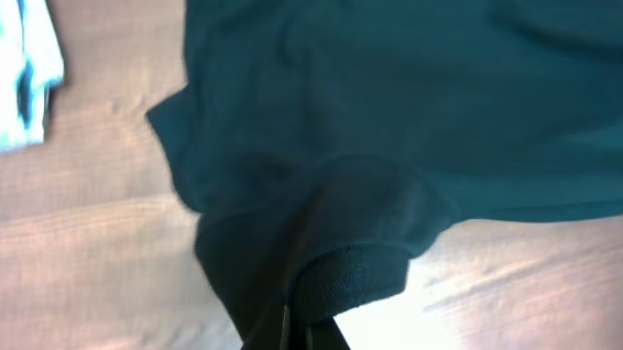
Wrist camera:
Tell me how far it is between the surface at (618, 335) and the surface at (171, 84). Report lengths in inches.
25.7 inches
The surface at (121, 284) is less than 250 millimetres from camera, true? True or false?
False
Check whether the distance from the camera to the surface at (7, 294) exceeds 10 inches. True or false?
True
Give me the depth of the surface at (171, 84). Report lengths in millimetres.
431 millimetres
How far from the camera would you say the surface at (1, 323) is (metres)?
0.400 metres
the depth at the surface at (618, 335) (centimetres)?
47.0 centimetres
